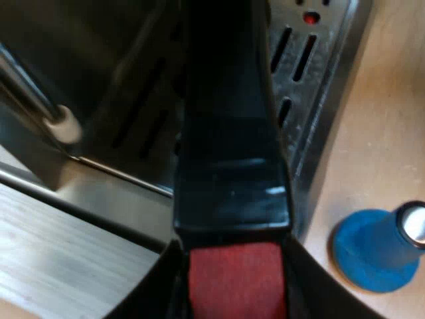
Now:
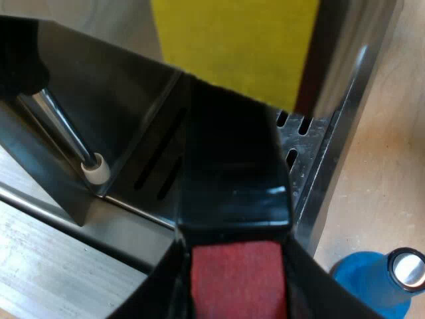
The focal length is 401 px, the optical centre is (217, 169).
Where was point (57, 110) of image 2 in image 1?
[4, 48]
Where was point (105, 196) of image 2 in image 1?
[79, 157]
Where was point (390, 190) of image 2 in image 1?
[394, 143]
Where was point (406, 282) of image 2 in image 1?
[416, 238]
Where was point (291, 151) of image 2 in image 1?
[284, 101]
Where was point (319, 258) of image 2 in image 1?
[318, 219]
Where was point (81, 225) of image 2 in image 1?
[54, 190]
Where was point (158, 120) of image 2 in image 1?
[136, 72]
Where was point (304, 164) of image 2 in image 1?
[300, 114]
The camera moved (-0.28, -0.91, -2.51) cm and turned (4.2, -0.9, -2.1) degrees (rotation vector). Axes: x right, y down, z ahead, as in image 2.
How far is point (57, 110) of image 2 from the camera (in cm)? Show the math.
In image 1: (4, 48)
Lens distortion: small
With the camera's turn undone = (4, 48) rotated by (-4.2, 0.9, 2.1) degrees = (20, 73)
Parallax in x = 20 − 57 = -37 px
Pixels from centre = 20 − 217 = -197 px
Depth = (focal length × move right − pixels from centre × move ahead) ÷ parallax = (401 × (-0.28) − (-197) × (-2.51)) ÷ (-37) = (-112.28 − 494.47) ÷ (-37) = -606.75 ÷ (-37) = 16.4 cm
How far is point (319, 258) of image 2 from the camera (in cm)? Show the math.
In image 1: (318, 219)
Lens distortion: small
With the camera's turn undone = (318, 219) rotated by (-4.2, 0.9, 2.1) degrees = (324, 253)
Parallax in x = 324 − 319 = 5 px, too small to triangulate
Depth by eye ≈ 28.7 cm
